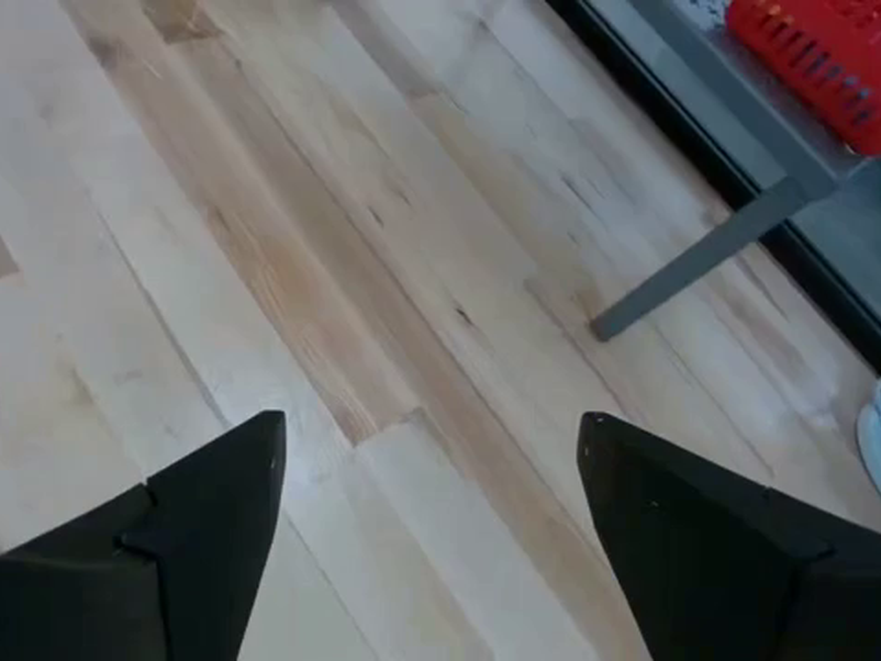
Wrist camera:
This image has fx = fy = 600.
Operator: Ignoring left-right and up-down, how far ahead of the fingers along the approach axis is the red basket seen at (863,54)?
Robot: 16.1 cm
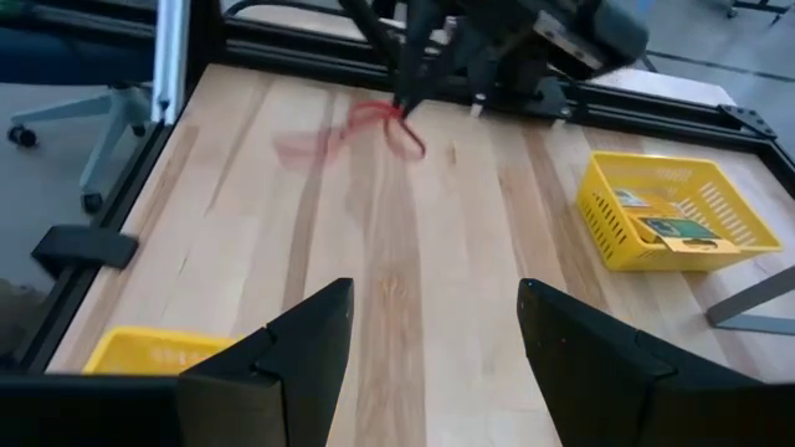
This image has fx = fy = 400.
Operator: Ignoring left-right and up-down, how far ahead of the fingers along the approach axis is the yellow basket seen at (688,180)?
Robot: 31.8 cm
